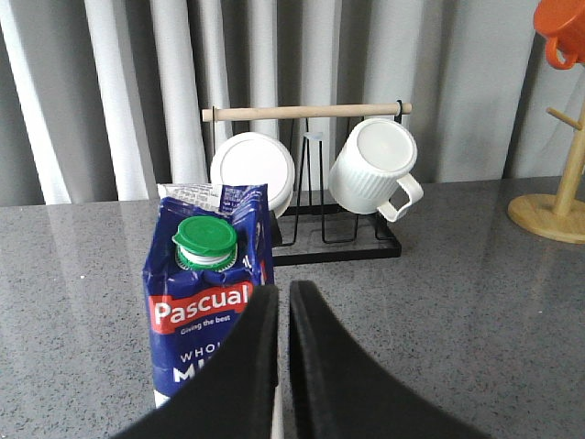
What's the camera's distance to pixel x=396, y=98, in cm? 67.5 cm
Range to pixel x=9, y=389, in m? 0.388 m
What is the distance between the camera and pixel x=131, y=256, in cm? 56.8 cm
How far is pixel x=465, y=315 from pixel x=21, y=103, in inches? 24.8 in
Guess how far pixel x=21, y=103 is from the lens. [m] 0.621 m
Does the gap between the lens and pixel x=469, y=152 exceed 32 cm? yes
